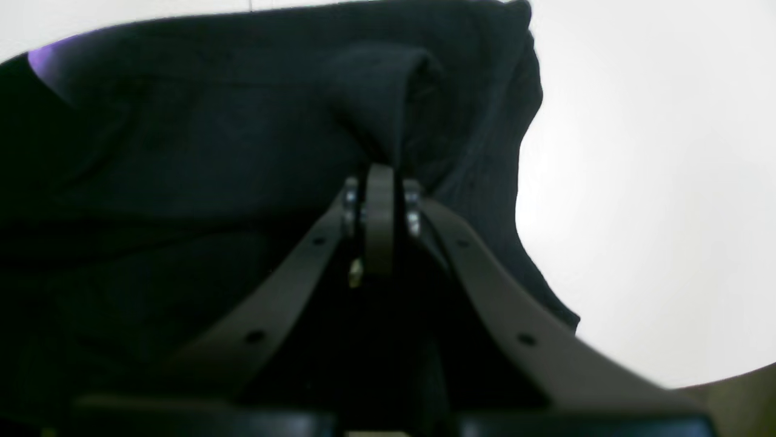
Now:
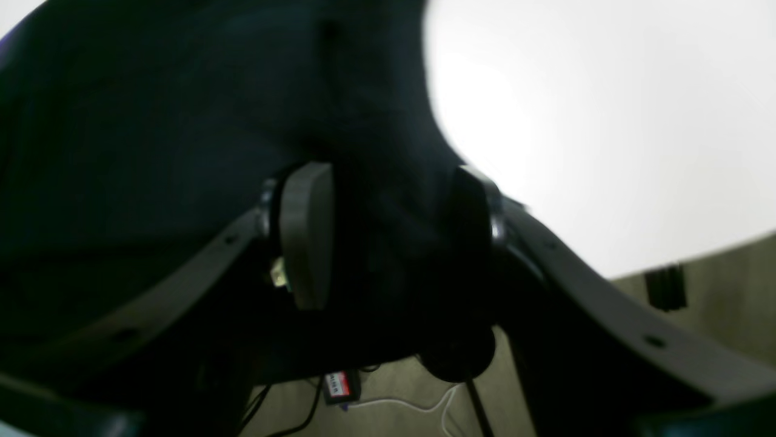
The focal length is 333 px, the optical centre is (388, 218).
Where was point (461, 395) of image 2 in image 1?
out of view
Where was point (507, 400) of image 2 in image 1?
out of view
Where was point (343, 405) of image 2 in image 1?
out of view
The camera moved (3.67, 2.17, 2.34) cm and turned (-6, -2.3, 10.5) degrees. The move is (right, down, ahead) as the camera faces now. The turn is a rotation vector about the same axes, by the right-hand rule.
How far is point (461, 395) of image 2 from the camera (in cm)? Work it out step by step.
In image 1: out of view, so can't triangulate
Estimated depth ~ 91.2 cm
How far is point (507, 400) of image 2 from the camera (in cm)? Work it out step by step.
In image 1: out of view, so can't triangulate
Estimated depth ~ 90.6 cm
